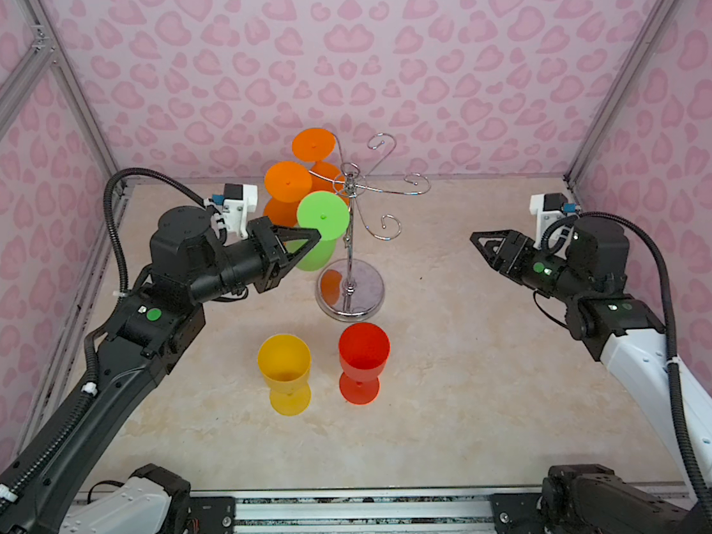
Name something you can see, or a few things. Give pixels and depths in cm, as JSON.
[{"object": "yellow plastic wine glass", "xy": [283, 359], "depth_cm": 80.4}, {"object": "red plastic wine glass", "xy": [363, 349], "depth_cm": 76.4}]
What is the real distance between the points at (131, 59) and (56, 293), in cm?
51.8
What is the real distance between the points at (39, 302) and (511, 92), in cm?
109.7
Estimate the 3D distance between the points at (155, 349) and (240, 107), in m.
0.724
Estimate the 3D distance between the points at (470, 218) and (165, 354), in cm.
84.8
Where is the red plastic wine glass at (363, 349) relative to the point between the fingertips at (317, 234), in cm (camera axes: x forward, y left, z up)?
9.4, -7.4, -18.7
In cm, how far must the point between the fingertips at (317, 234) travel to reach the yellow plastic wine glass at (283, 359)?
25.9
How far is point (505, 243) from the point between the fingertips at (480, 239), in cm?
7.1
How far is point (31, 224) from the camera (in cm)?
93.3
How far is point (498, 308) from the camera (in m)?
1.001
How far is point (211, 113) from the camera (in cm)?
111.3
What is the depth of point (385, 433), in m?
0.838
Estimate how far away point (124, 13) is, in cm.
93.0
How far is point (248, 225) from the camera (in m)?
0.602
